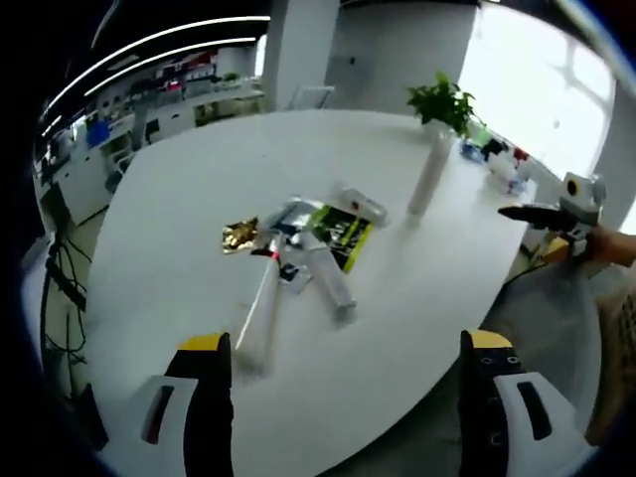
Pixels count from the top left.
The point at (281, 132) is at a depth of 66.2 centimeters.
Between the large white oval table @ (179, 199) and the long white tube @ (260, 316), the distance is 34.7 centimeters.
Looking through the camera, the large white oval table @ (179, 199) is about 34.6 centimeters away.
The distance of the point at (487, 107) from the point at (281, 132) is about 217.2 centimeters.
